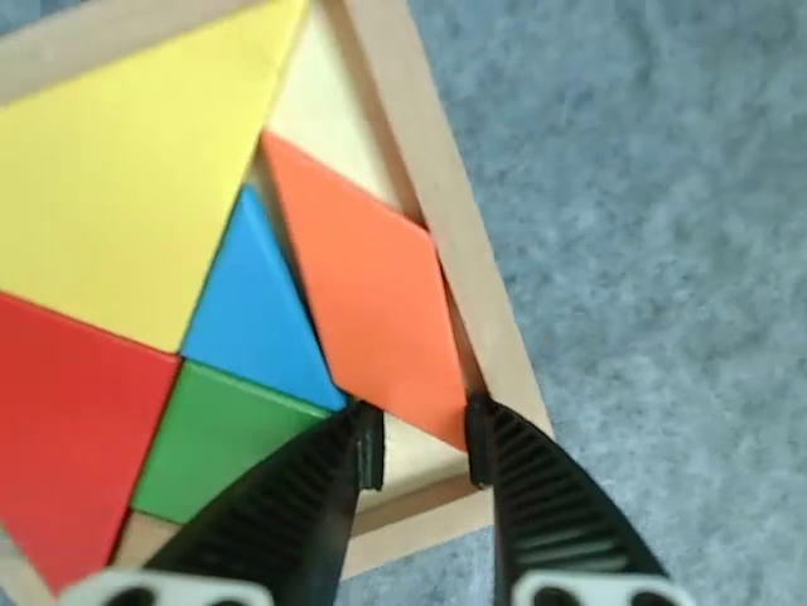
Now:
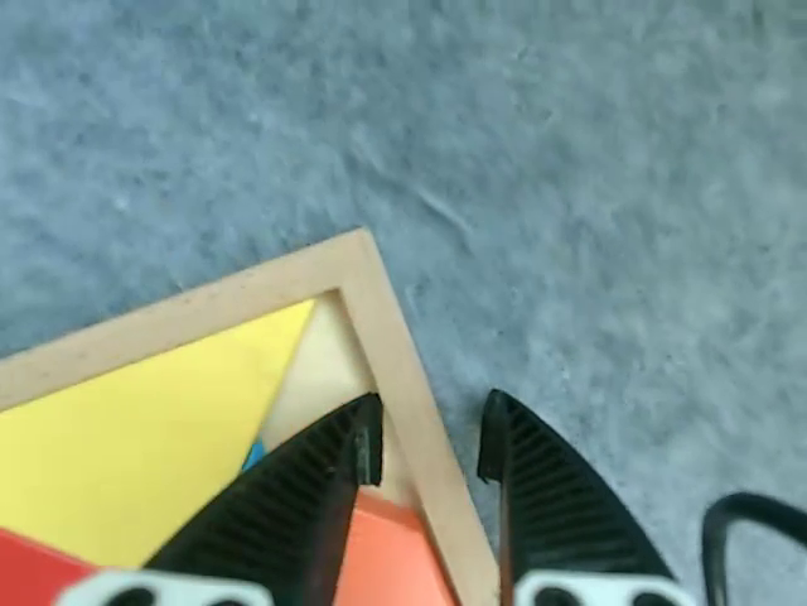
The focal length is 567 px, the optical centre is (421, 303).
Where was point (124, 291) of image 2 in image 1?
out of view
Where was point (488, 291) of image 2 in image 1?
[641, 135]
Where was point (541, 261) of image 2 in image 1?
[703, 130]
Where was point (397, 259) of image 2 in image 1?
[572, 56]
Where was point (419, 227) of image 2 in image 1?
[610, 32]
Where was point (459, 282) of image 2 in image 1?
[618, 112]
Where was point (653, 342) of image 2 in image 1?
[757, 261]
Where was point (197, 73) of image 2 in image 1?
out of view
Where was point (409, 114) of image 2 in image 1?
out of view
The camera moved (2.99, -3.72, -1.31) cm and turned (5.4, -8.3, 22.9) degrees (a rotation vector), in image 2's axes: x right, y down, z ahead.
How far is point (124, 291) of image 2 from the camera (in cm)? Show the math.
Same point in image 1: out of view, so can't triangulate
Depth by eye ≈ 11.8 cm
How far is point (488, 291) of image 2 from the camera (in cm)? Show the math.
Same point in image 1: (641, 135)
Lens distortion: small
With the camera's turn undone = (641, 135) rotated by (-5.4, 8.3, -22.9) degrees = (654, 92)
Disparity in y = 92 − 291 = -199 px
Pixels from centre = 92 − 303 = -211 px
Depth = (focal length × move down − pixels from centre × move ahead) ÷ disparity = (567 × (-3.72) − (-211) × (-1.31)) ÷ (-199) = (-2109.24 − 276.41) ÷ (-199) = -2385.65 ÷ (-199) = 12.0 cm
